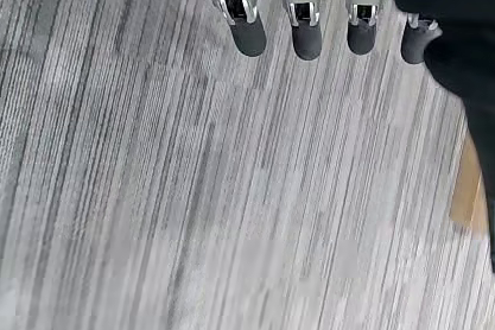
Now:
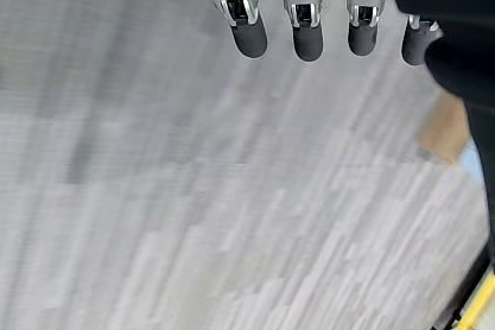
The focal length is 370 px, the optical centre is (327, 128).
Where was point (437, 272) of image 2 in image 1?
out of view
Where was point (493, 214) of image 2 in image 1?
on the gripper
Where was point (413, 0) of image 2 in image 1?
on the gripper
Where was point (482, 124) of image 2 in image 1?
on the gripper
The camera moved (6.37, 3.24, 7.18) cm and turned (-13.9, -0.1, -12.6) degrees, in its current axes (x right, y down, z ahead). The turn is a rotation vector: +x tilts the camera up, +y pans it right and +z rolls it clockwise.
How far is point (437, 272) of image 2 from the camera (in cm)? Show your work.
Same point in image 1: out of view, so can't triangulate
Depth ≈ 132.7 cm
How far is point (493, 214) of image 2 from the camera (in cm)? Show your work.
Same point in image 1: it moves with the camera, so can't triangulate
Depth ≈ 7.2 cm
